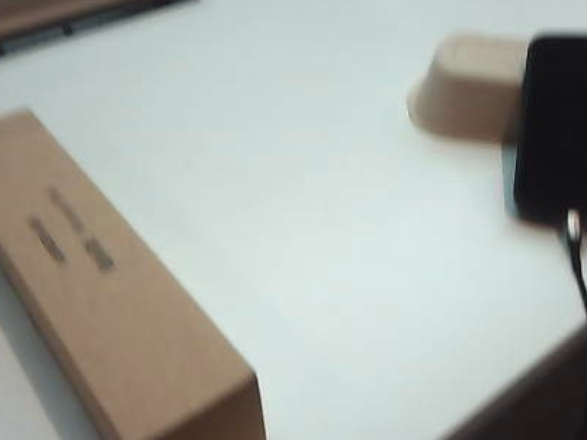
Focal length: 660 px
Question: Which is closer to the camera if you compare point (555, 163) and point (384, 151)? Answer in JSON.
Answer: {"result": "point (555, 163)"}

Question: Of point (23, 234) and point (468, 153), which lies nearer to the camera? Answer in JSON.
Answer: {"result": "point (23, 234)"}

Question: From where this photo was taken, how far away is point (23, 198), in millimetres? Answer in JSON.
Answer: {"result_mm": 397}

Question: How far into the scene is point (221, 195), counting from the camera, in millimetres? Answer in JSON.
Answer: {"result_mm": 506}

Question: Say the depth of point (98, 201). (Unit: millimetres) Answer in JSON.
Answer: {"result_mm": 395}

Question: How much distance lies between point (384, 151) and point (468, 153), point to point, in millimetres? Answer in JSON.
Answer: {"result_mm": 69}

